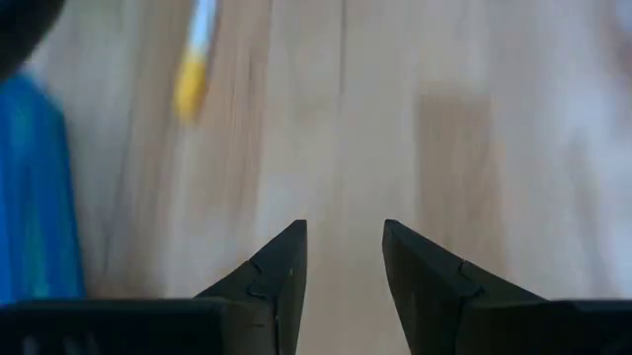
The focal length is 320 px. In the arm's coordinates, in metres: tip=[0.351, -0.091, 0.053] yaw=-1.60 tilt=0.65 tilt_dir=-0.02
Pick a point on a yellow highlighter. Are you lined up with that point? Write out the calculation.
Yellow highlighter: at (192, 75)
Going straight down, the gripper lands at: (338, 251)
Offset right in the image ≈ -0.081 m
Offset up in the image ≈ 0.095 m
Image right, in the arm's axes = (cos(yaw), sin(yaw)) = (cos(-1.60), sin(-1.60)) = (-0.029, -1.000)
Image up, in the arm's axes = (-sin(yaw), cos(yaw)) = (1.000, -0.029)
Move = offset right × image right + offset up × image up = -0.081 × (-0.029, -1.000) + 0.095 × (1.000, -0.029) = (0.097, 0.078) m
Goal = tip + move = (0.351, -0.091) + (0.097, 0.078) = (0.448, -0.013) m
Distance to move = √(0.097² + 0.078²) = 0.124 m
Lined up (within 0.02 m)? 0.124 ≥ 0.02, so no
